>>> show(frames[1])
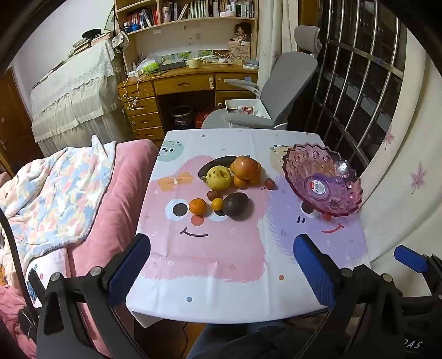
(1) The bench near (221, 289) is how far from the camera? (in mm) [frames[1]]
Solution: 326 mm
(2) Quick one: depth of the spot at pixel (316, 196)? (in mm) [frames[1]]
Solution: 459 mm
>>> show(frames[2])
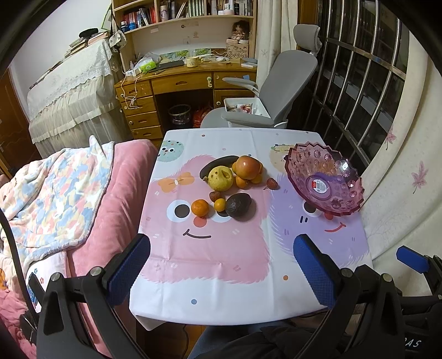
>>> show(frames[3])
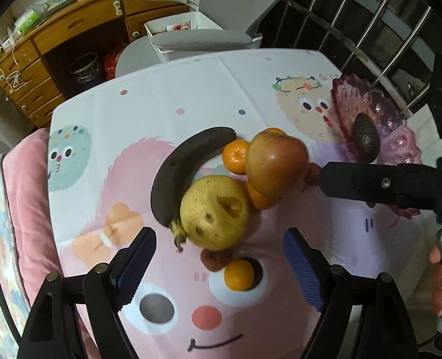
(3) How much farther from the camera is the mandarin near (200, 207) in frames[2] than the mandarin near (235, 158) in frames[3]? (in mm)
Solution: 200 mm
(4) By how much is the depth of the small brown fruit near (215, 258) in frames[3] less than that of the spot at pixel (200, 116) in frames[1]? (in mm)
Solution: 1445 mm
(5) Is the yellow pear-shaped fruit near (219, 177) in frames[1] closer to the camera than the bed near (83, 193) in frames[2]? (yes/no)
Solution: yes
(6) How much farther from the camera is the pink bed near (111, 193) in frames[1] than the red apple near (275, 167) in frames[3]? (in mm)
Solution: 493 mm
